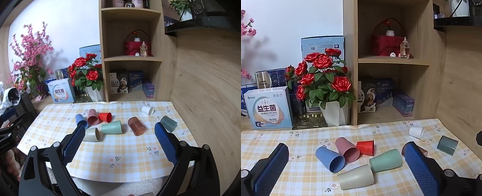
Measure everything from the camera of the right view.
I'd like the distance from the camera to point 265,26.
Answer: 75.7 centimetres
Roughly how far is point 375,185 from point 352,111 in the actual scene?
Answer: 40.4 centimetres
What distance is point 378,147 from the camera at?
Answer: 61.6 centimetres
